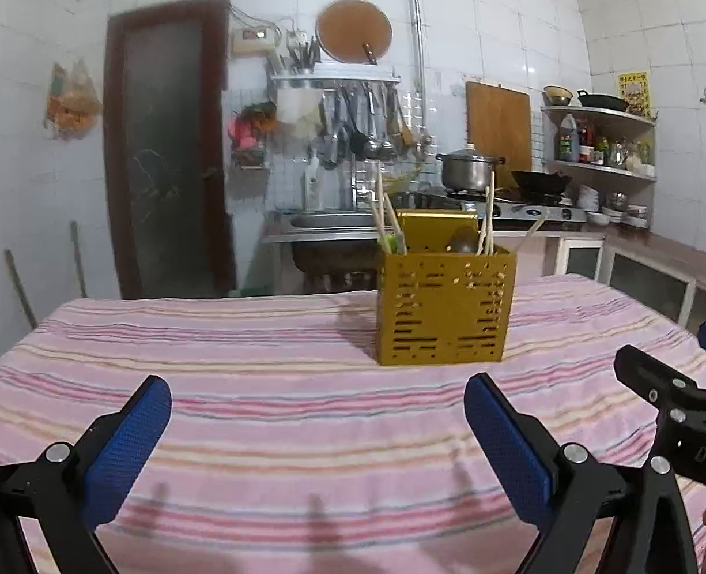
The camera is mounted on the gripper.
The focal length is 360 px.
the pink striped tablecloth at pixel (x=258, y=361) camera depth: 392 mm.
shallower of the spot at pixel (x=425, y=466) and the spot at pixel (x=236, y=301): The spot at pixel (x=425, y=466).
the spot at pixel (x=271, y=364) distance from viewpoint: 388 mm.
the spot at pixel (x=207, y=327) depth estimate: 464 mm.
the spot at pixel (x=60, y=382) distance from viewpoint: 293 mm.
